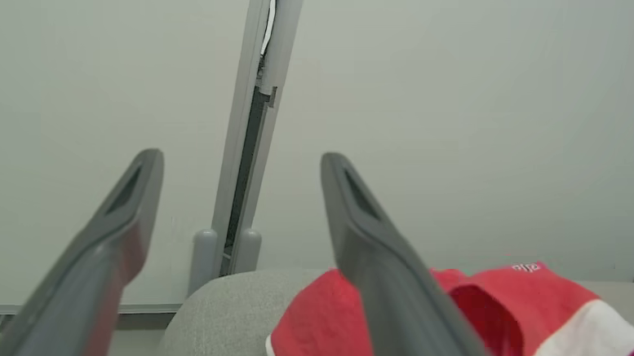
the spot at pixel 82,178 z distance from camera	55cm
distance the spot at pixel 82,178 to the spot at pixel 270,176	30cm
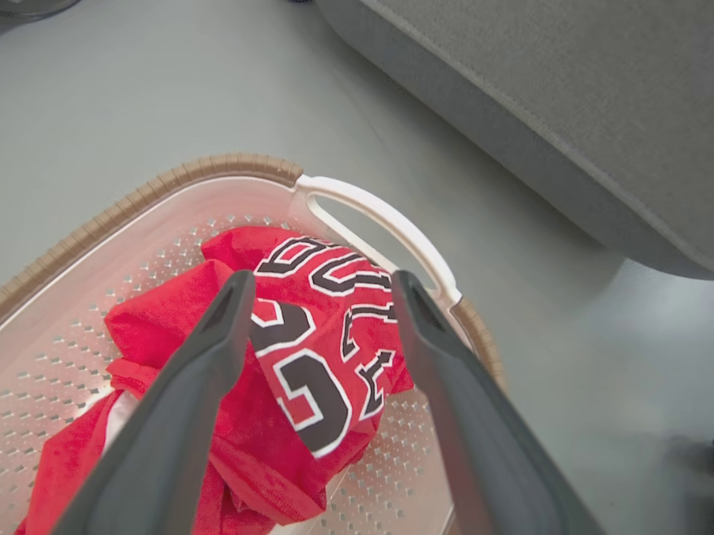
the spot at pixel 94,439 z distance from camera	20cm
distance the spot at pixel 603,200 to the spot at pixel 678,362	22cm
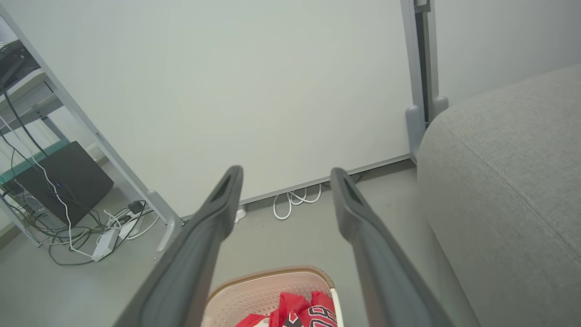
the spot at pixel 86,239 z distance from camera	124cm
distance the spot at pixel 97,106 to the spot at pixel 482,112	95cm
